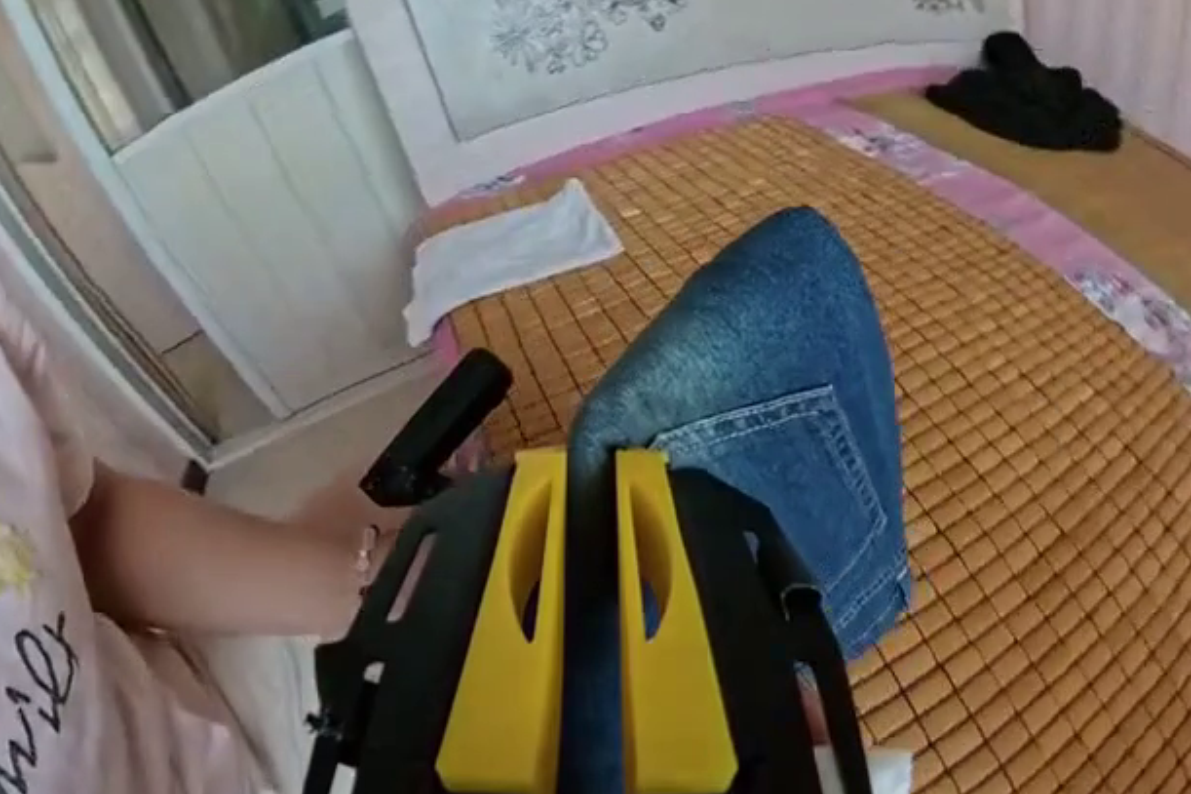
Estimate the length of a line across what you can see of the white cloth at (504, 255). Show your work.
Physical span ~ 33.6 cm
Edges: (412, 296), (601, 212)
Span in the image = sqrt((601 - 412)**2 + (296 - 212)**2) = 207 px
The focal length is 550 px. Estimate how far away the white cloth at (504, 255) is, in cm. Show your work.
Depth = focal length * physical span / span in the image = 550 * 33.6 / 207 = 89.3 cm
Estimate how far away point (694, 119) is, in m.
1.067
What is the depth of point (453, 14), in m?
0.822
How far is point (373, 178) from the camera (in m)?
1.109
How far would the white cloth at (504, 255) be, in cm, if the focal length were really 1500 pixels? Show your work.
Depth = focal length * physical span / span in the image = 1500 * 33.6 / 207 = 243.5 cm
